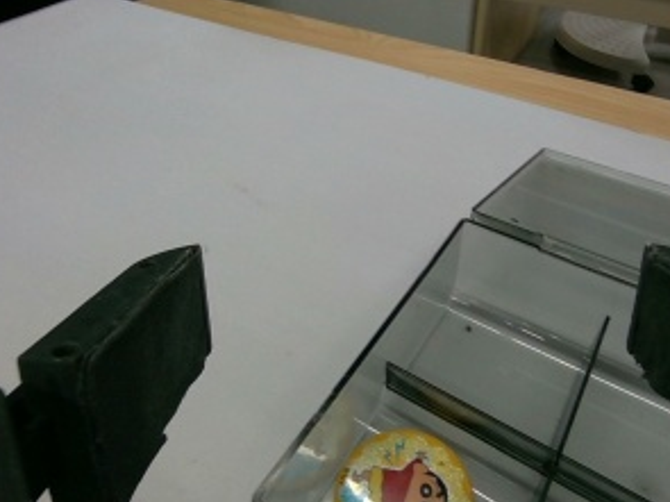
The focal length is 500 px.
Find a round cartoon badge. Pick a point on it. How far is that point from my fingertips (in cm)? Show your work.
Where the fingertips would meet: at (415, 262), depth ≈ 11.2 cm
Round cartoon badge: at (405, 471), depth ≈ 15.7 cm
Forward = object depth - fingertip depth = 15.7 - 11.2 = 4.5 cm
Right of the fingertips ≈ 0.1 cm
Down from the fingertips ≈ 7.0 cm
Straight-line distance = √(forward² + right² + down²) = √(4.5² + 0.1² + 7.0²) = 8.3 cm
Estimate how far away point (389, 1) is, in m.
1.398
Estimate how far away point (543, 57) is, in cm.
175.7
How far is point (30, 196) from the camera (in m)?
0.278
